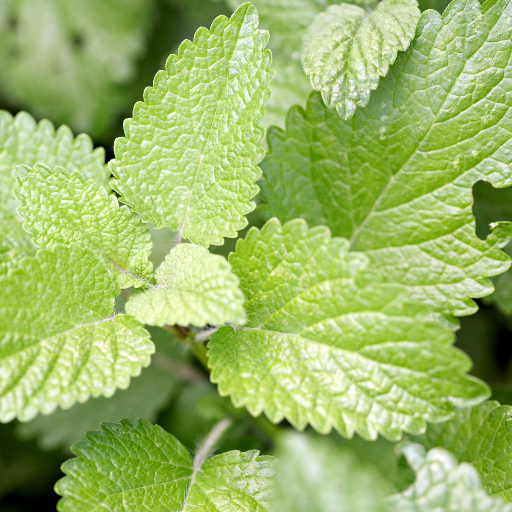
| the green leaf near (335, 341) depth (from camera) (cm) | 17.5 |
